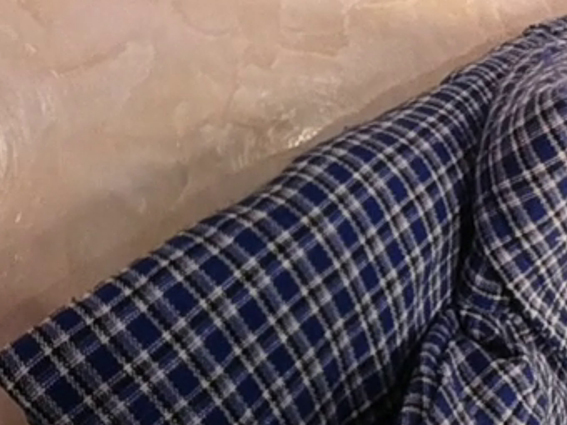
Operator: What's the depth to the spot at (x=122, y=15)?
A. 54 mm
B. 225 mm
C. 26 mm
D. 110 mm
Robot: D.
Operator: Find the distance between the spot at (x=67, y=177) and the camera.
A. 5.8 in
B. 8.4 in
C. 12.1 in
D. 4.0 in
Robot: D.
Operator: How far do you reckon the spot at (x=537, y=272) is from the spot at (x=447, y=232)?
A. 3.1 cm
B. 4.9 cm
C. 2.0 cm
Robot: C.
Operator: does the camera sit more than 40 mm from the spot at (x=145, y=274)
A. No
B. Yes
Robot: B.
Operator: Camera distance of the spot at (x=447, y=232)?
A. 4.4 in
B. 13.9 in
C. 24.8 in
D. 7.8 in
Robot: A.
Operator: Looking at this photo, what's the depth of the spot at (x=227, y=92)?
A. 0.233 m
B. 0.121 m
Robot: B.
